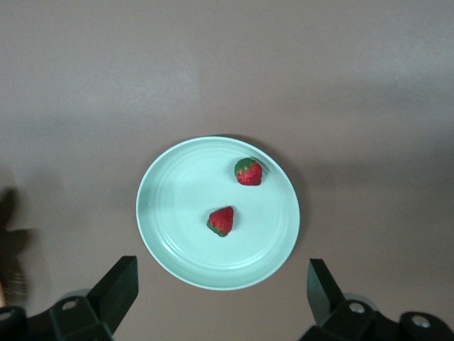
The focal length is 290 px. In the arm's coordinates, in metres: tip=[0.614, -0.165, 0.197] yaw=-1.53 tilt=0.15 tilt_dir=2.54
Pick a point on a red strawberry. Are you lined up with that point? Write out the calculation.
Red strawberry: at (219, 221)
Going straight down, the gripper lands at: (246, 186)
Offset right in the picture ≈ -0.032 m
Offset up in the picture ≈ -0.042 m
Picture right, in the arm's axes = (cos(yaw), sin(yaw)) = (cos(-1.53), sin(-1.53)) = (0.041, -0.999)
Picture up, in the arm's axes = (-sin(yaw), cos(yaw)) = (0.999, 0.041)
Move = offset right * picture right + offset up * picture up = -0.032 * (0.041, -0.999) + (-0.042) * (0.999, 0.041) = (-0.043, 0.030) m
Goal = tip + move = (0.614, -0.165) + (-0.043, 0.030) = (0.571, -0.135) m
Length of the move = sqrt((-0.043)^2 + 0.030^2) = 0.052 m
Lined up (within 0.02 m)? 0.052 >= 0.02, so no
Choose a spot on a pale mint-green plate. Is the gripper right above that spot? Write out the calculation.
Pale mint-green plate: at (190, 182)
Going straight down, the gripper lands at: (246, 186)
Offset right in the picture ≈ -0.073 m
Offset up in the picture ≈ -0.001 m
Picture right, in the arm's axes = (cos(yaw), sin(yaw)) = (cos(-1.53), sin(-1.53)) = (0.041, -0.999)
Picture up, in the arm's axes = (-sin(yaw), cos(yaw)) = (0.999, 0.041)
Move = offset right * picture right + offset up * picture up = -0.073 * (0.041, -0.999) + (-0.001) * (0.999, 0.041) = (-0.004, 0.073) m
Goal = tip + move = (0.614, -0.165) + (-0.004, 0.073) = (0.610, -0.092) m
Length of the move = sqrt((-0.004)^2 + 0.073^2) = 0.073 m
Lined up (within 0.02 m)? 0.073 >= 0.02, so no
